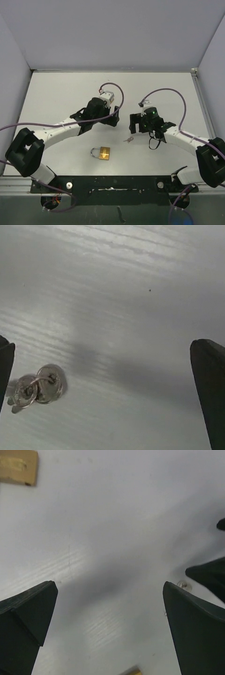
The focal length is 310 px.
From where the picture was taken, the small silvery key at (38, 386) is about 20.8 centimeters away.
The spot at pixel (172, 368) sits 19.5 centimeters from the camera.
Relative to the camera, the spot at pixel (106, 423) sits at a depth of 20.8 centimeters.
